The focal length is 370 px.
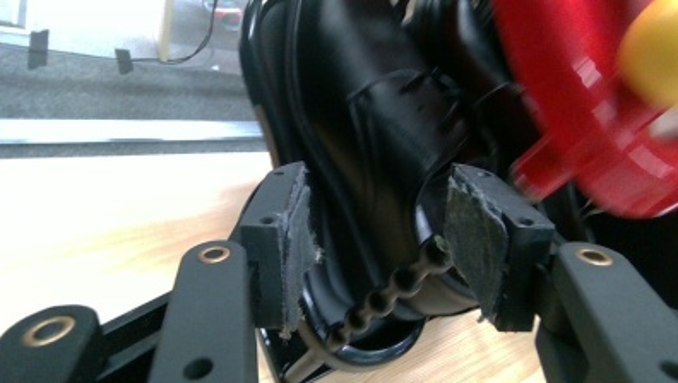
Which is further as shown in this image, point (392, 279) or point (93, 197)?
point (93, 197)

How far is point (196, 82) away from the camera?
146.9 centimetres

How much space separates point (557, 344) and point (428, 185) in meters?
0.150

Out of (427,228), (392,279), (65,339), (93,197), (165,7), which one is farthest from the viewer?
(165,7)

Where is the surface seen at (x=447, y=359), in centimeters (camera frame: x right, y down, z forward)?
(11.9, 18.5, 40.6)

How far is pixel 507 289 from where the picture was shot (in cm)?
8.0

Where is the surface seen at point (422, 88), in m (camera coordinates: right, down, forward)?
(0.052, -0.065, 0.232)

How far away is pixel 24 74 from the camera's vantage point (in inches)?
45.93

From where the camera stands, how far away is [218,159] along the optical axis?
44.0 cm

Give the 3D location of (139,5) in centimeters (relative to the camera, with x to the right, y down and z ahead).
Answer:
(-85.8, -80.0, 158.4)

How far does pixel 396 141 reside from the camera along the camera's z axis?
22.3 cm

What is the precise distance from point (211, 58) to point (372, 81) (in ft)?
5.123

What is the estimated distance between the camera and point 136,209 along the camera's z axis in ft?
1.185

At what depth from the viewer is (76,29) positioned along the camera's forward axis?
1.371 m

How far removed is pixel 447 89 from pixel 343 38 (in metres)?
0.077

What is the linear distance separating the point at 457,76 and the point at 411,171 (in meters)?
0.072

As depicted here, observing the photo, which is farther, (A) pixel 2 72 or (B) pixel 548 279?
(A) pixel 2 72

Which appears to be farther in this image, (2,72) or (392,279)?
(2,72)

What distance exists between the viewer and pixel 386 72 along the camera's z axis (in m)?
0.235

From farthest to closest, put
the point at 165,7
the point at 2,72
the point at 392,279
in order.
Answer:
the point at 165,7
the point at 2,72
the point at 392,279

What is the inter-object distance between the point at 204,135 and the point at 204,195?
0.988m

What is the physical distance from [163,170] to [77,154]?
883mm

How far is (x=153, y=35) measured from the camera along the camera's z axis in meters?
1.527
